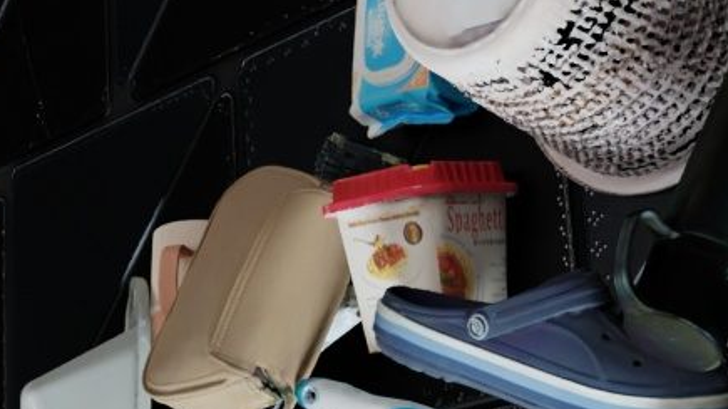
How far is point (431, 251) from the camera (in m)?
1.032
